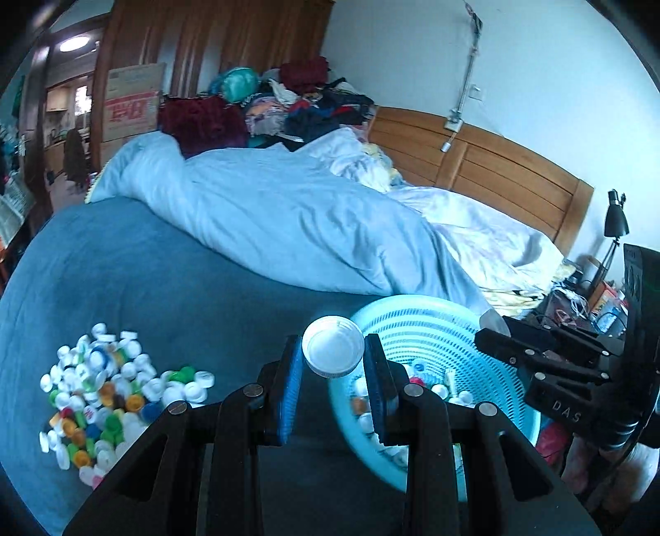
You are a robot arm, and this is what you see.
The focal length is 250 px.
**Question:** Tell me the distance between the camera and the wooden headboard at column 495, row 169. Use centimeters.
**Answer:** About 96.7 cm.

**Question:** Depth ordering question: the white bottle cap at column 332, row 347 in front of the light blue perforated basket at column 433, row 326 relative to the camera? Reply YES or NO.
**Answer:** YES.

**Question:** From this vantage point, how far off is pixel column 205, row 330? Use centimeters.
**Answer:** About 43.1 cm.

